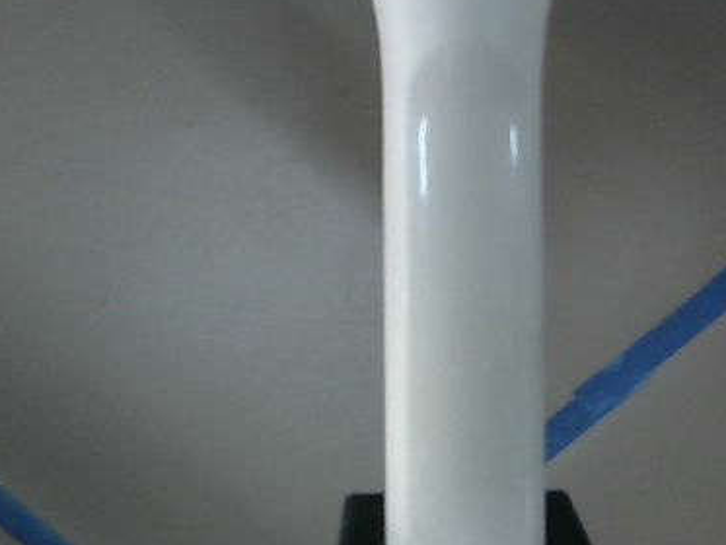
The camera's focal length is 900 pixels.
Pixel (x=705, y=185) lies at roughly 0.225 m from the camera.
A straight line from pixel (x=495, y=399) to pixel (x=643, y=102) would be 0.122 m long.
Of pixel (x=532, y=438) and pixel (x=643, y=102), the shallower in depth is pixel (x=532, y=438).
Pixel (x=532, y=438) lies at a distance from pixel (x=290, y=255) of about 0.115 m.
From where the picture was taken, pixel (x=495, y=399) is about 0.126 m away.
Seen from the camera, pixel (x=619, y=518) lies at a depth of 0.257 m.
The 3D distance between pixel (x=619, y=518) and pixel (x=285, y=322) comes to 0.111 m.
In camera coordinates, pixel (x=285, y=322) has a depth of 0.239 m.
